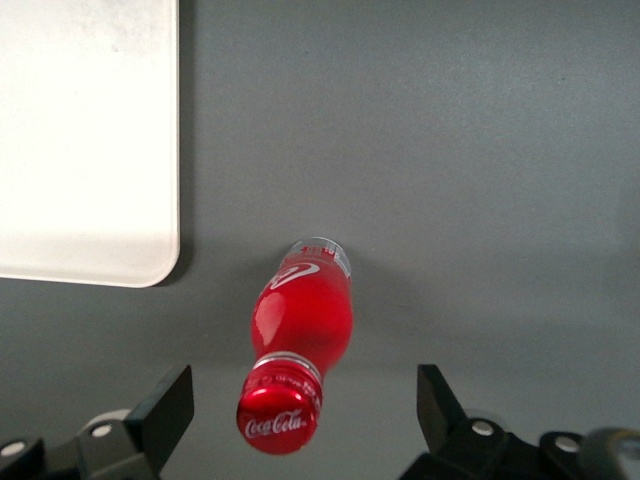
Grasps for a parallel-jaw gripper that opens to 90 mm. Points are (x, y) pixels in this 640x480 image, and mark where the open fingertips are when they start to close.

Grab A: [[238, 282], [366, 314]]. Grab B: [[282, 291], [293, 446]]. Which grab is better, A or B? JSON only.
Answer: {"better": "B", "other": "misses"}

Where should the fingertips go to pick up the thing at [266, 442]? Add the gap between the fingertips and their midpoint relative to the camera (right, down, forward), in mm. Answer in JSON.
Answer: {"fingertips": [[224, 359], [348, 385]], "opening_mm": 50, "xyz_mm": [-15, 52, 151]}

